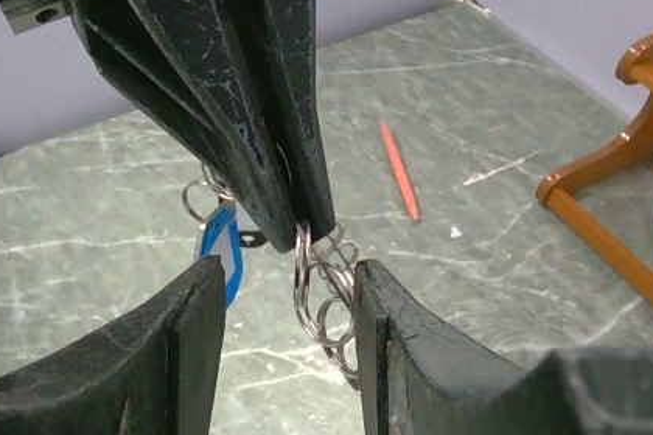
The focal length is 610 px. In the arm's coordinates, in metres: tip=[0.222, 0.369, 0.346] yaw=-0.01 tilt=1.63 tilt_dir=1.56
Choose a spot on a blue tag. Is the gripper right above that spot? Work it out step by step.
Blue tag: at (219, 236)
Spot straight below the gripper: (301, 302)
Error right in the image ≈ -0.026 m
Error up in the image ≈ 0.032 m
Image right, in the arm's axes = (cos(yaw), sin(yaw)) = (cos(-0.01), sin(-0.01)) = (1.000, -0.010)
Image up, in the arm's axes = (-sin(yaw), cos(yaw)) = (0.010, 1.000)
Move = error right · image right + error up · image up = -0.026 · (1.000, -0.010) + 0.032 · (0.010, 1.000) = (-0.026, 0.032) m
Target = tip + move = (0.222, 0.369) + (-0.026, 0.032) = (0.196, 0.401) m
Length of the move = √((-0.026)² + 0.032²) = 0.041 m
Lined up (within 0.02 m)? 0.041 ≥ 0.02, so no
